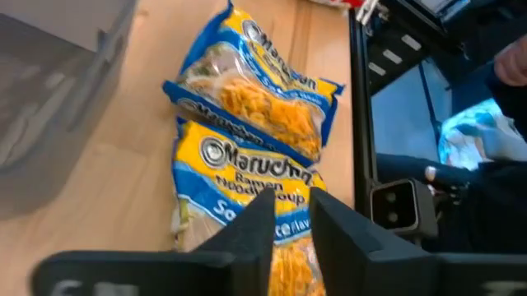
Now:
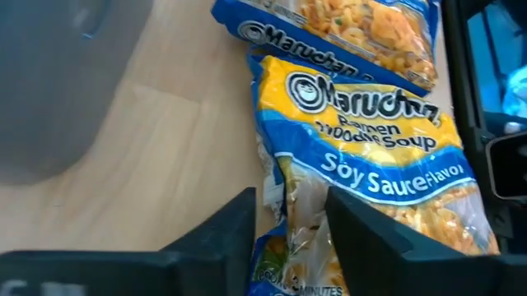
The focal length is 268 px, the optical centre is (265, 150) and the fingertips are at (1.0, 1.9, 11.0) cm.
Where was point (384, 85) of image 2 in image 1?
[277, 154]
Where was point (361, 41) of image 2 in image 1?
[262, 122]
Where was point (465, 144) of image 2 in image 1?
[359, 190]
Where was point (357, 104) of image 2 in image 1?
[254, 165]
